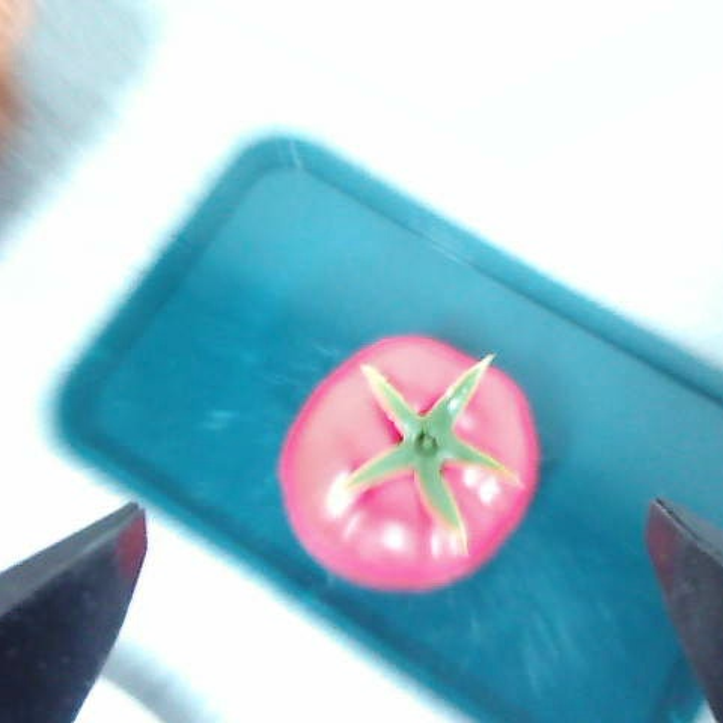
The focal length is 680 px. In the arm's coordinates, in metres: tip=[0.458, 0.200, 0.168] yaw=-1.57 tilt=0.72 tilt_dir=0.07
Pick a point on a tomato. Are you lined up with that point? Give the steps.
Tomato: pixel (410, 463)
Where the gripper would land if it went straight down: (411, 553)
Gap right in the picture: about 0.000 m
Gap up in the picture: about 0.024 m
Picture right, in the arm's axes = (cos(yaw), sin(yaw)) = (cos(-1.57), sin(-1.57)) = (0.001, -1.000)
Picture up, in the arm's axes = (-sin(yaw), cos(yaw)) = (1.000, 0.001)
Move = gap right * picture right + gap up * picture up = 0.000 * (0.001, -1.000) + 0.024 * (1.000, 0.001) = (0.024, 0.000) m
New position = tip + move = (0.458, 0.200) + (0.024, 0.000) = (0.482, 0.200) m
Length of the move = sqrt(0.024^2 + 0.000^2) = 0.024 m
Lined up (within 0.02 m)? 0.024 >= 0.02, so no
